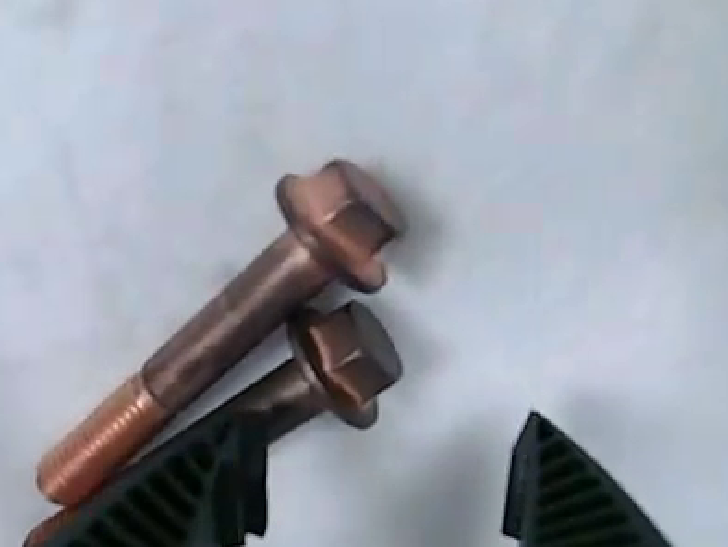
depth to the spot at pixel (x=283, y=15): 113 mm
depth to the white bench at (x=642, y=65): 121 mm
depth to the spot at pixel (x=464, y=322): 134 mm
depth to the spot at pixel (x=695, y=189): 129 mm
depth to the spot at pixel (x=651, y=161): 127 mm
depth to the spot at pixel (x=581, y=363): 140 mm
